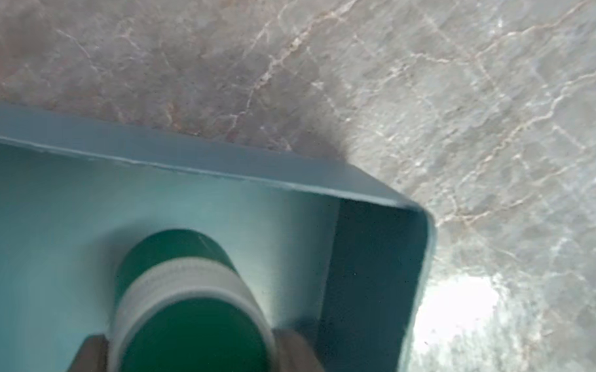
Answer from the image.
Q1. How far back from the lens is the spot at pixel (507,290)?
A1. ~19.5 centimetres.

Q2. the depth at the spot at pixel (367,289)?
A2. ~15.3 centimetres.

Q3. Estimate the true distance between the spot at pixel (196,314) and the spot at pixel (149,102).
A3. ~10.0 centimetres.

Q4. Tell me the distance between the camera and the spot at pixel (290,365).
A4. ~9.0 centimetres.

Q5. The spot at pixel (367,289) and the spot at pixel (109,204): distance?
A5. ~9.6 centimetres.

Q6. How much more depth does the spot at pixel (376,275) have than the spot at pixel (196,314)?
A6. ~6.6 centimetres.

